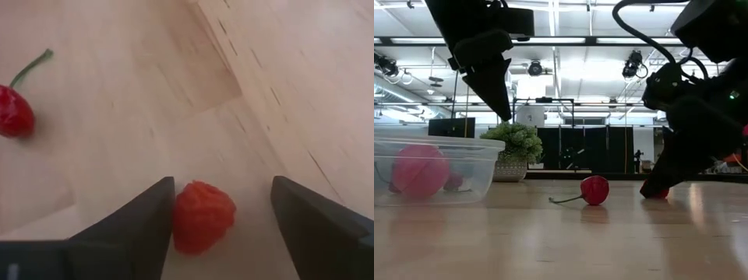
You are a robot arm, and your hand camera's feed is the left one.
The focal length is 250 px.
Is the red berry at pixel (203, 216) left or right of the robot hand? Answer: Left
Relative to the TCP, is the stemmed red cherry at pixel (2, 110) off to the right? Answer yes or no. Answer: No
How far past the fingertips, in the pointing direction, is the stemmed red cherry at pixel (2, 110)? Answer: About 0.008 m
